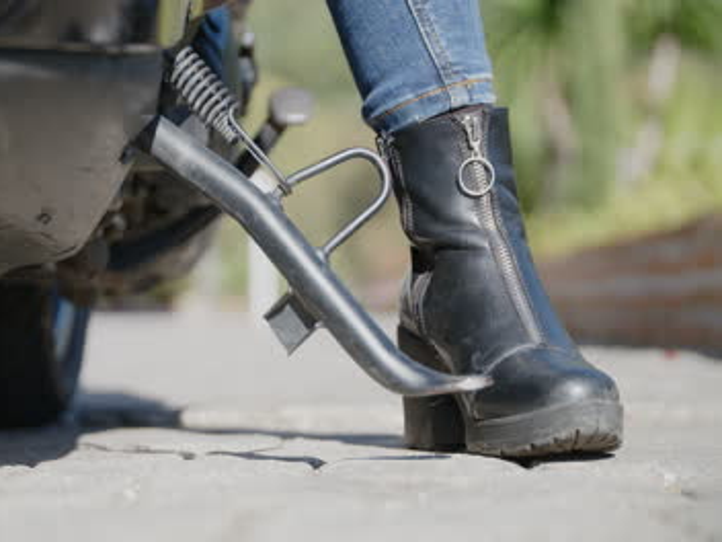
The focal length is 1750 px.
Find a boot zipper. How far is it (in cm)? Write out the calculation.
Pixel: (493, 220)
Opposite edges: (462, 118), (534, 341)
Size in pixels = sqrt((534 - 462)^2 + (341 - 118)^2) = 234 px
Actual size: about 16.0 cm
Distance = focal length * actual size / size in pixels = 1750 * 16.0 / 234 = 119.7 cm
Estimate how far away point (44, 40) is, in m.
0.987
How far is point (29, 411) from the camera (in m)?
1.573
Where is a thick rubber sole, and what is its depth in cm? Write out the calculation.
Pixel: (507, 430)
Opposite edges: (403, 405), (620, 442)
Size in pixels = sqrt((620 - 403)^2 + (442 - 405)^2) = 220 px
Actual size: about 14.4 cm
Distance = focal length * actual size / size in pixels = 1750 * 14.4 / 220 = 114.5 cm
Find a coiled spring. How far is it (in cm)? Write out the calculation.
Pixel: (204, 93)
Opposite edges: (179, 52), (234, 140)
Size in pixels = sqrt((234 - 179)^2 + (140 - 52)^2) = 104 px
Actual size: about 6.7 cm
Distance = focal length * actual size / size in pixels = 1750 * 6.7 / 104 = 112.7 cm
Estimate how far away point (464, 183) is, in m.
1.193
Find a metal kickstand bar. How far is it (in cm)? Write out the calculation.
Pixel: (298, 265)
Opposite edges: (154, 122), (450, 393)
Size in pixels = sqrt((450 - 154)^2 + (393 - 122)^2) = 401 px
Actual size: about 25.2 cm
Distance = focal length * actual size / size in pixels = 1750 * 25.2 / 401 = 110.0 cm
